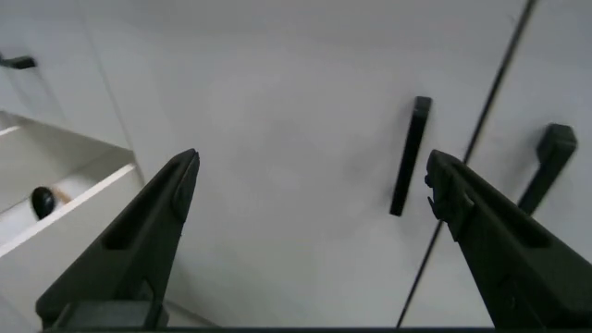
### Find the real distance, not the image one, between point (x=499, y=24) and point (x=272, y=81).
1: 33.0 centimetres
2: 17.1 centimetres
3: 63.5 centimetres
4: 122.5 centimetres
2

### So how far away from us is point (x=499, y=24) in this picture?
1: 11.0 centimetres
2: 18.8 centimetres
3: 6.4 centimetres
2

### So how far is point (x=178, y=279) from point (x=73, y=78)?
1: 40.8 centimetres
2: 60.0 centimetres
1

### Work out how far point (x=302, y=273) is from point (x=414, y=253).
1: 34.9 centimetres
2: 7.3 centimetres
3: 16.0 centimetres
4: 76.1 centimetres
3

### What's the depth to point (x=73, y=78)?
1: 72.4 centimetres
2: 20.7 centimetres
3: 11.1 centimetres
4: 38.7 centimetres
4

